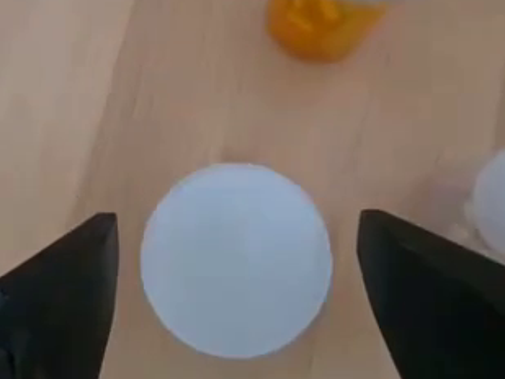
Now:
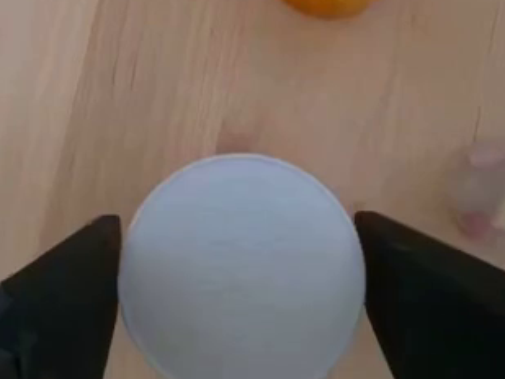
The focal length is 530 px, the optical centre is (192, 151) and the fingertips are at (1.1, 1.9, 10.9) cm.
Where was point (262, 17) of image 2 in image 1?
[260, 57]
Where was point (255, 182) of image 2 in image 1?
[248, 188]
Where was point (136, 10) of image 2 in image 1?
[155, 49]
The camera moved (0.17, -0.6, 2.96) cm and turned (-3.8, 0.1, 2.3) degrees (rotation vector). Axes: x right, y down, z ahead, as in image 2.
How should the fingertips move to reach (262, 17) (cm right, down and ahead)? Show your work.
Same point in image 1: (260, 57)
Lens distortion: small
Without the rotation = (260, 57) rotated by (3.8, -0.1, -2.3) degrees = (255, 18)
Parallax in x = 255 - 262 = -7 px, too small to triangulate
Depth by eye ≈ 16.7 cm
Right of the camera = (x - centre x) * depth / focal length = (262 - 192) * 16.7 / 530 = 2.2 cm
Down from the camera = (y - centre y) * depth / focal length = (17 - 151) * 16.7 / 530 = -4.2 cm
From the fingertips = (right, down, depth) - fingertips = (2.2, -4.2, 16.7) - (1.1, 1.9, 10.9) = (1.1, -6.1, 5.8) cm
Would closing now pinch that exact spot? no
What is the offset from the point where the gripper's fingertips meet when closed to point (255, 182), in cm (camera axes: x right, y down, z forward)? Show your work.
Same point in image 1: (248, 188)
Lens distortion: small
Without the rotation = (248, 188) rotated by (3.8, -0.1, -2.3) degrees = (248, 151)
Parallax in y = 151 - 182 = -31 px
Pixels from centre = 151 - 151 = 0 px
Depth = (focal length * move down - pixels from centre * move ahead) / parallax = (530 * (-0.6) - 0 * 2.96) / (-31) = (-318 - 0) / (-31) = -318 / (-31) = 10.3 cm
Right of the camera = (x - centre x) * depth / focal length = (255 - 192) * 10.3 / 530 = 1.2 cm
Down from the camera = (y - centre y) * depth / focal length = (182 - 151) * 10.3 / 530 = 0.6 cm
From the fingertips = (right, down, depth) - fingertips = (1.2, 0.6, 10.3) - (1.1, 1.9, 10.9) = (0.1, -1.3, -0.6) cm
Would closing now pinch that exact spot? maybe
